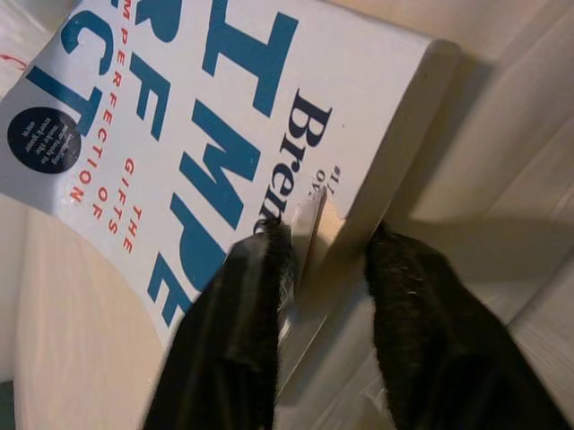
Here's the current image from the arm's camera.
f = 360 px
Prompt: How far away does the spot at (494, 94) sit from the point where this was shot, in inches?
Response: 3.3 inches or so.

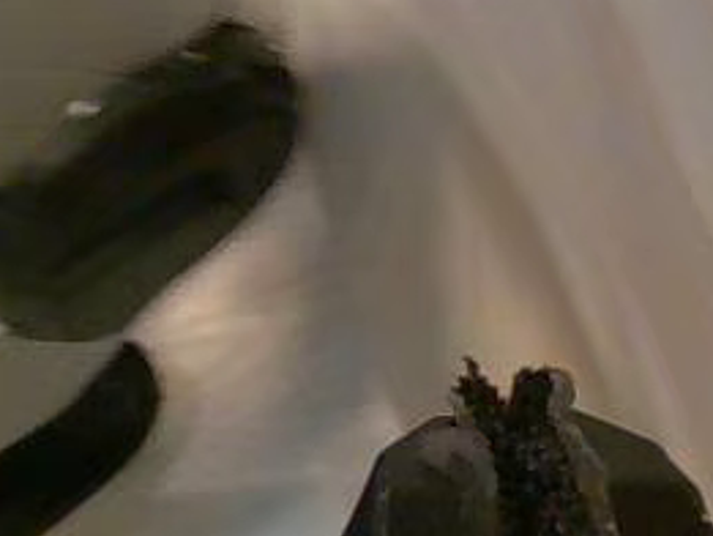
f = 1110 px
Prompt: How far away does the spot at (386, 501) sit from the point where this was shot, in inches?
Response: 3.0 inches or so.

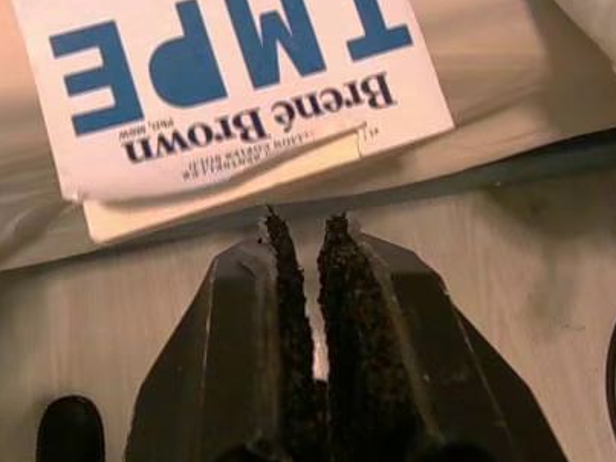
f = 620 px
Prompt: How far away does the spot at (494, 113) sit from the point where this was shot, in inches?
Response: 13.4 inches or so.

